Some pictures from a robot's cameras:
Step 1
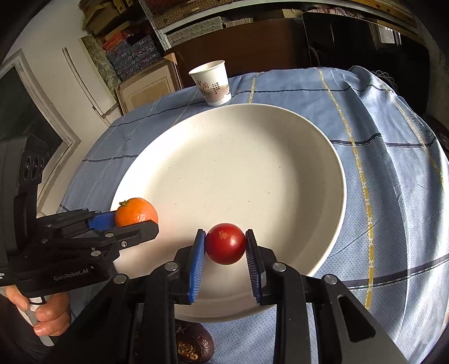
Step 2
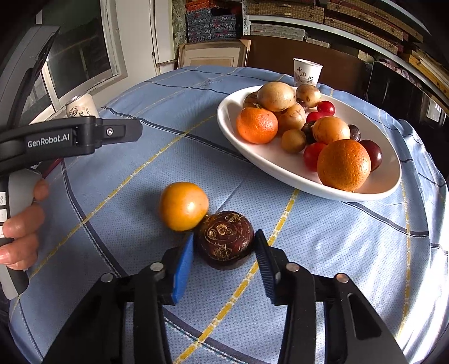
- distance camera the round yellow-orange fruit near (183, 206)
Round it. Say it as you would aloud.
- Four inches.
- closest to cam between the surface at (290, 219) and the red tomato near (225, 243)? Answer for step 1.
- The red tomato near (225, 243).
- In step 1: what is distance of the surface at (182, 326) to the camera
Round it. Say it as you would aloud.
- Four inches.
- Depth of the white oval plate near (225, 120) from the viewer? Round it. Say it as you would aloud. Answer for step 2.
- Seven inches.
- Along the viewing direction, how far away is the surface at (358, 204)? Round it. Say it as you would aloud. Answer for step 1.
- Five inches.
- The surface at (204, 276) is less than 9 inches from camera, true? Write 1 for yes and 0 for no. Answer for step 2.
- 1
